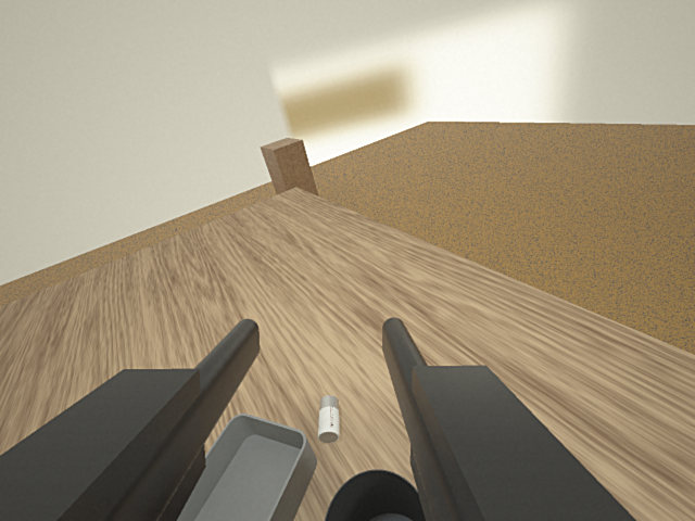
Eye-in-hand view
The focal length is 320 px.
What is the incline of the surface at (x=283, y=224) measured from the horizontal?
0°.
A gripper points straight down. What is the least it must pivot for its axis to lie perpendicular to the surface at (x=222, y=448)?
90°.
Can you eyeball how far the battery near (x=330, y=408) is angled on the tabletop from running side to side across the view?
88°.
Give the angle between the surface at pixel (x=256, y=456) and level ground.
0°.
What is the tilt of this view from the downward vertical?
59°.
